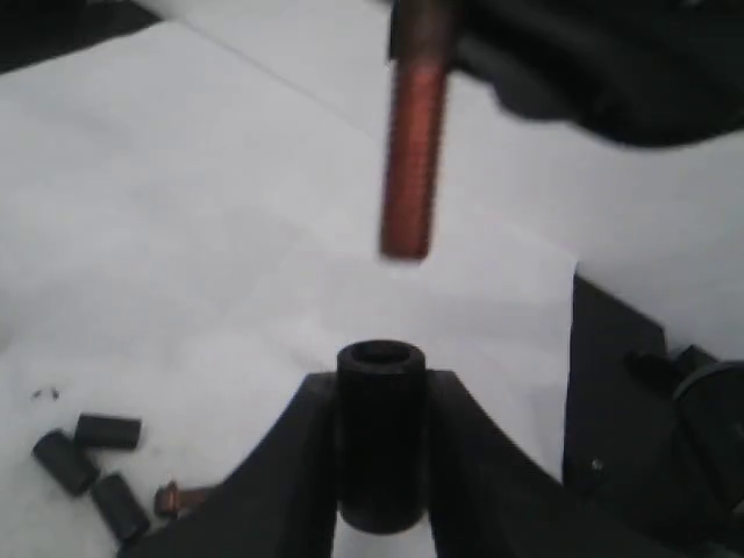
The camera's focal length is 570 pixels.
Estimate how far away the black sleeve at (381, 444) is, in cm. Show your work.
Actual size: about 3.5 cm
Endpoints: (381, 340), (381, 534)
Size in pixels = 534 - 340 = 194 px
Depth = focal length * actual size / size in pixels = 570 * 3.5 / 194 = 10.3 cm
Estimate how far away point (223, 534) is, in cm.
6.5
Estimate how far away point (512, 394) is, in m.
0.50
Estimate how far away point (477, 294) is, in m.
0.58
